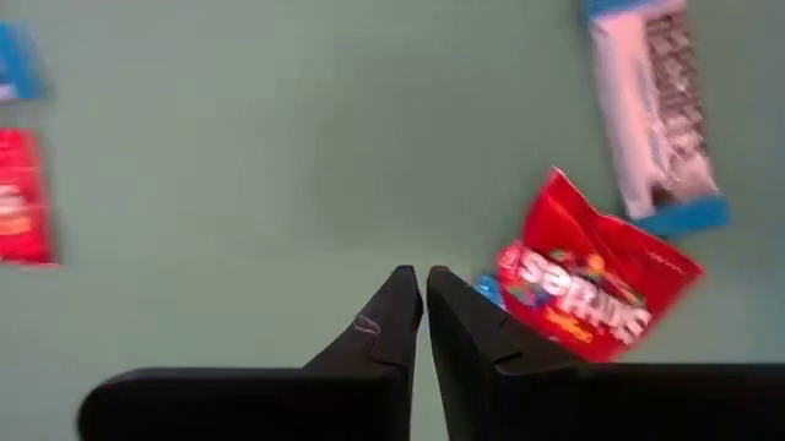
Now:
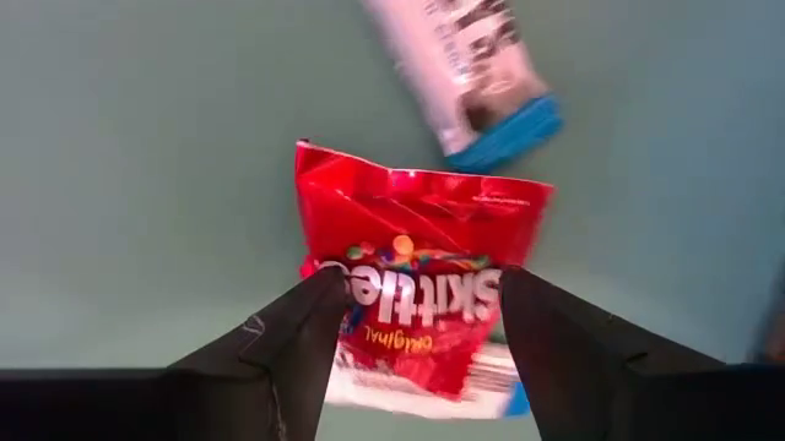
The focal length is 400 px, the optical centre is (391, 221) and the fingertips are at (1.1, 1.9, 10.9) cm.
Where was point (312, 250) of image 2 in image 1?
[524, 239]
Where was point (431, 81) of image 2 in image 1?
[633, 164]
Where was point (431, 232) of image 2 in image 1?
[614, 263]
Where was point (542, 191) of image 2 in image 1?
[694, 269]
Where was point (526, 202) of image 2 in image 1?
[682, 272]
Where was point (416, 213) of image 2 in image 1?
[607, 247]
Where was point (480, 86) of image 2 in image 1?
[668, 179]
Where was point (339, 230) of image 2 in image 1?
[553, 233]
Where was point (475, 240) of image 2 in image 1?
[640, 283]
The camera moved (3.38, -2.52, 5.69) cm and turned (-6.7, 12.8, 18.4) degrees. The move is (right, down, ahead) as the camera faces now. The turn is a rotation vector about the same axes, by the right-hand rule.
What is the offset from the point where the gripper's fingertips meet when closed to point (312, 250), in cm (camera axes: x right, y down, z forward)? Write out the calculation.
Match in image 1: (524, 239)
Lens distortion: small
Corrected for the turn = (524, 239) rotated by (6.7, -12.8, -18.4) degrees = (424, 166)
Disparity in x = 424 - 312 = 112 px
Pixels from centre = 424 - 391 = 33 px
Depth = (focal length * move right - pixels from centre * move ahead) / disparity = (400 * 3.38 - 33 * 5.69) / 112 = (1352 - 187.77) / 112 = 1164.23 / 112 = 10.4 cm
Right of the camera = (x - centre x) * depth / focal length = (312 - 391) * 10.4 / 400 = -2.1 cm
Down from the camera = (y - centre y) * depth / focal length = (250 - 221) * 10.4 / 400 = 0.8 cm
From the fingertips = (right, down, depth) - fingertips = (-2.1, 0.8, 10.4) - (1.1, 1.9, 10.9) = (-3.2, -1.1, -0.5) cm
Is that point where the fingertips would close? maybe
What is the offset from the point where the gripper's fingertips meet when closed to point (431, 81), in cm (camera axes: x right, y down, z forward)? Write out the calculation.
Match in image 1: (633, 164)
Lens distortion: small
Corrected for the turn = (633, 164) rotated by (6.7, -12.8, -18.4) degrees = (496, 68)
Disparity in x = 496 - 431 = 65 px
Pixels from centre = 496 - 391 = 105 px
Depth = (focal length * move right - pixels from centre * move ahead) / disparity = (400 * 3.38 - 105 * 5.69) / 65 = (1352 - 597.45) / 65 = 754.55 / 65 = 11.6 cm
Right of the camera = (x - centre x) * depth / focal length = (431 - 391) * 11.6 / 400 = 1.2 cm
Down from the camera = (y - centre y) * depth / focal length = (81 - 221) * 11.6 / 400 = -4.1 cm
From the fingertips = (right, down, depth) - fingertips = (1.2, -4.1, 11.6) - (1.1, 1.9, 10.9) = (0.1, -6.0, 0.7) cm
Is that point where the fingertips would close? no
